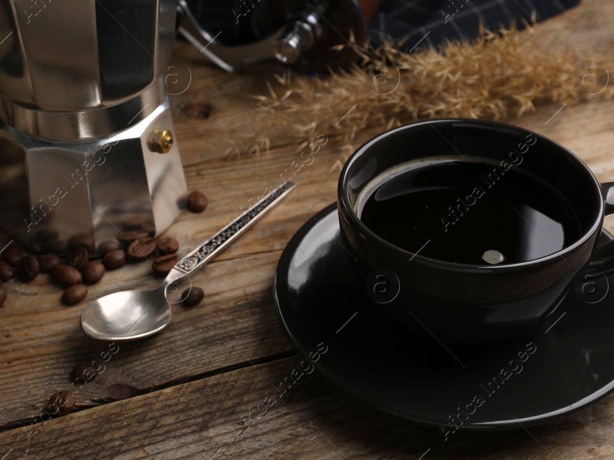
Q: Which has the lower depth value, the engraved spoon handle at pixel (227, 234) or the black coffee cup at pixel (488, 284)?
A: black coffee cup
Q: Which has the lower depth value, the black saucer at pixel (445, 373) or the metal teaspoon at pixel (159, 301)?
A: black saucer
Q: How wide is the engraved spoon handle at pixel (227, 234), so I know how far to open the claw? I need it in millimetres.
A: 7
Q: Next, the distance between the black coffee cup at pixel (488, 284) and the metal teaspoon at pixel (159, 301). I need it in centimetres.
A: 14.9
